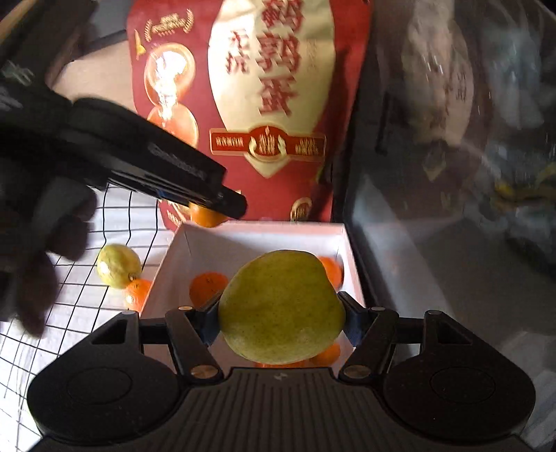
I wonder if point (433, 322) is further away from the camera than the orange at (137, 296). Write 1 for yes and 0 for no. 0
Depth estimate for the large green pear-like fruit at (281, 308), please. Approximately 9.9 cm.
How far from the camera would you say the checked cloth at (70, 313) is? Approximately 25.3 cm.
